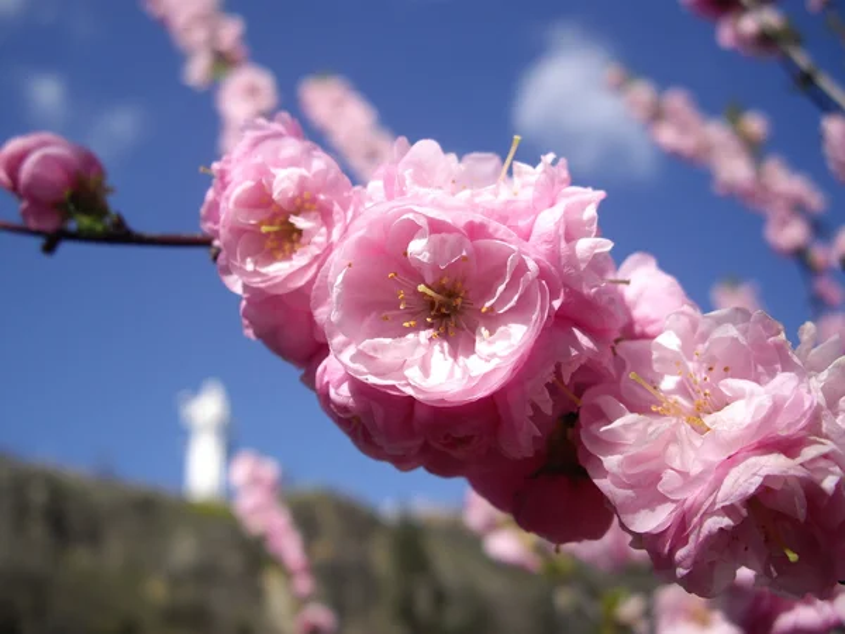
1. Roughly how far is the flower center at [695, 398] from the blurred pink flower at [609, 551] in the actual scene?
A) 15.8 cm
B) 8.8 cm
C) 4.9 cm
A
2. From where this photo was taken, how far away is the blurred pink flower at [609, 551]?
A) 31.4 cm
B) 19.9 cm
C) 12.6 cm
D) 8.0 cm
A
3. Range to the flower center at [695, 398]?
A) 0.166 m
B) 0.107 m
A
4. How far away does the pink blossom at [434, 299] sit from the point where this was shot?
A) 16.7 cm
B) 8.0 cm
A
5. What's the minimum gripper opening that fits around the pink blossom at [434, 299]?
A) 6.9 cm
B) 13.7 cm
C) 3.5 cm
C
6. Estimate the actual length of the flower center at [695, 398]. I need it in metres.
0.015 m
